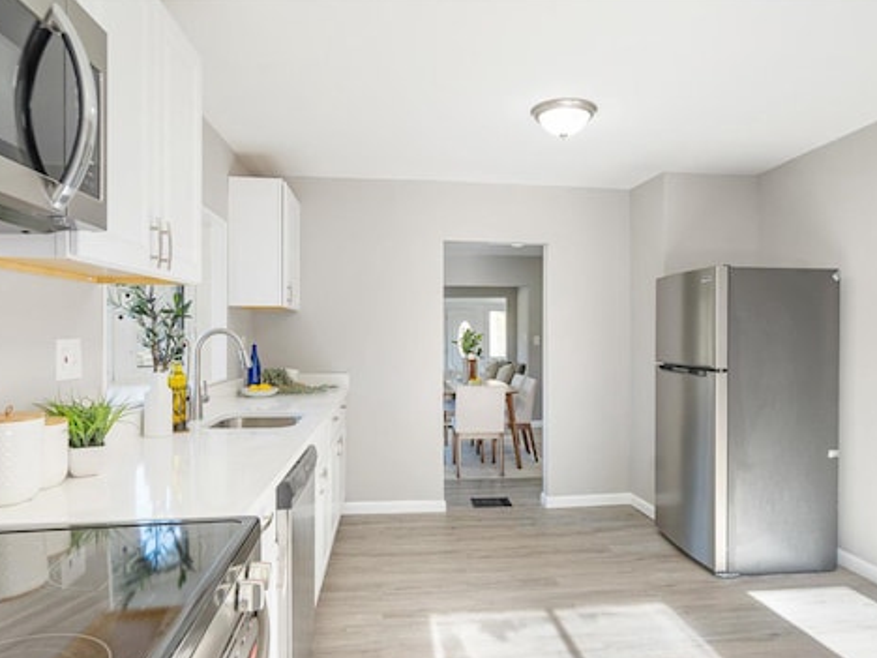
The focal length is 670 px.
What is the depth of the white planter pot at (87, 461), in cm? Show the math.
Opposite edges: (68, 461), (105, 461)
Physical size ~ 9.8 cm
Size in pixels = 105 - 68 = 37 px
Depth = focal length * physical size / size in pixels = 670 * 9.8 / 37 = 177.5 cm
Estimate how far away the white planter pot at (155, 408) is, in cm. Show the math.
Opposite edges: (157, 371), (157, 437)
Physical size ~ 23.0 cm
Size in pixels = 437 - 371 = 66 px
Depth = focal length * physical size / size in pixels = 670 * 23.0 / 66 = 233.5 cm
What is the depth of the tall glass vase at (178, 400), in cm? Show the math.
Opposite edges: (177, 361), (177, 431)
Physical size ~ 26.2 cm
Size in pixels = 431 - 361 = 70 px
Depth = focal length * physical size / size in pixels = 670 * 26.2 / 70 = 250.8 cm
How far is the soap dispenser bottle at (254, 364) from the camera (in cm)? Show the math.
Opposite edges: (255, 342), (253, 386)
Physical size ~ 25.7 cm
Size in pixels = sqrt((255 - 253)**2 + (386 - 342)**2) = 44 px
Depth = focal length * physical size / size in pixels = 670 * 25.7 / 44 = 391.3 cm
